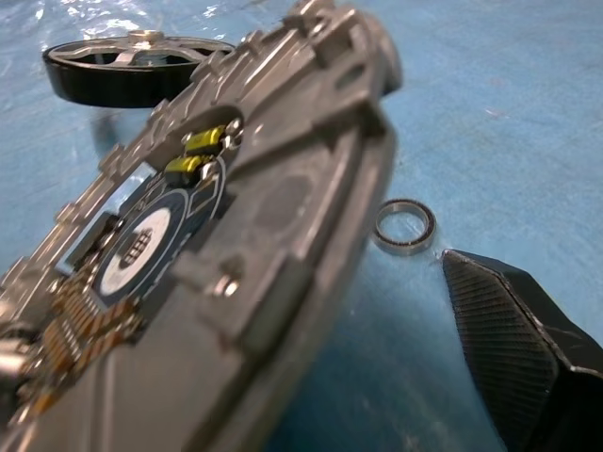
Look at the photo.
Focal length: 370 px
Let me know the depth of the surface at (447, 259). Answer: 10.3 cm
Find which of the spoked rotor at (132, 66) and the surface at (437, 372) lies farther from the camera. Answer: the spoked rotor at (132, 66)
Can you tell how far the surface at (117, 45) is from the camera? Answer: 17.2 cm
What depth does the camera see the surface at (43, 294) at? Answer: 9.6 cm
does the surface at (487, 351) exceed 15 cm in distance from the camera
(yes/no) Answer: no
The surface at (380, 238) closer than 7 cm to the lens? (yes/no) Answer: no
